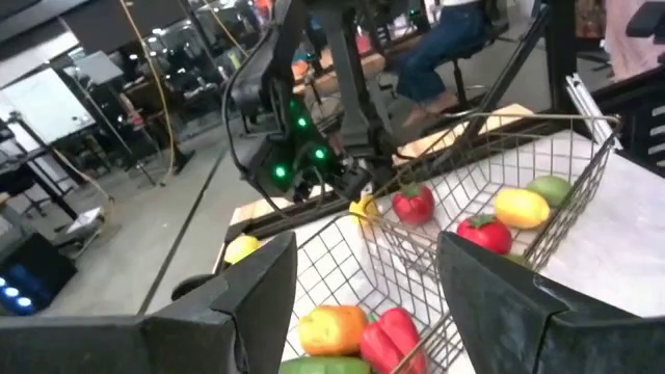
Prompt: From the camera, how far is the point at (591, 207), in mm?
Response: 474 mm.

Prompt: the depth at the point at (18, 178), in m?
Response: The camera is 3.148 m from the point at (18, 178).

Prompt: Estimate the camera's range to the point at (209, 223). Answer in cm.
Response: It's about 277.1 cm away.

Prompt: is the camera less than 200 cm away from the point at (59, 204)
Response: No.

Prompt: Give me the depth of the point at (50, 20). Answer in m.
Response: Its depth is about 3.684 m.

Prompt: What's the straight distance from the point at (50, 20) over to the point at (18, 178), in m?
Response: About 1.851 m apart.

